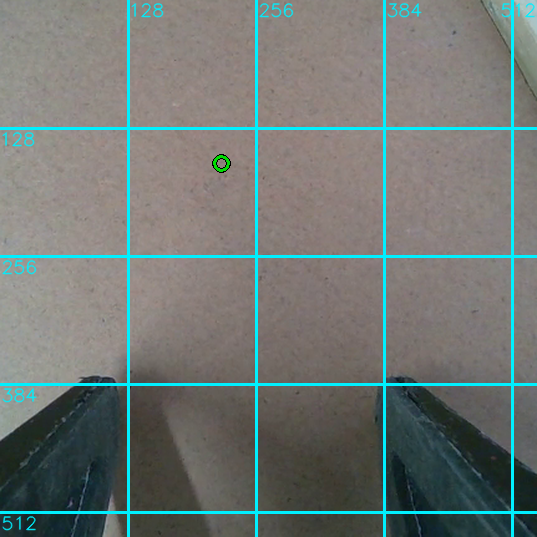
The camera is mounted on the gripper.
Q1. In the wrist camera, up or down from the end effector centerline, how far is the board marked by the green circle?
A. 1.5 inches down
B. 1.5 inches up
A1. B

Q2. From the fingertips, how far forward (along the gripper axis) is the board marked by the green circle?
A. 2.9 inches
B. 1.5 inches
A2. B

